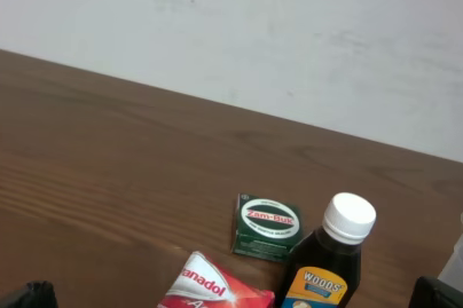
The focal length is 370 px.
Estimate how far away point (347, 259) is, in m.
0.246
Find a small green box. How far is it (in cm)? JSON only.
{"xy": [269, 233], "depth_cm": 33.3}
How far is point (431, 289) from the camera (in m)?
0.086
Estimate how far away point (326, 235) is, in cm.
24.7
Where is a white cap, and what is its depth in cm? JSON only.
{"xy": [348, 223], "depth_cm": 23.0}
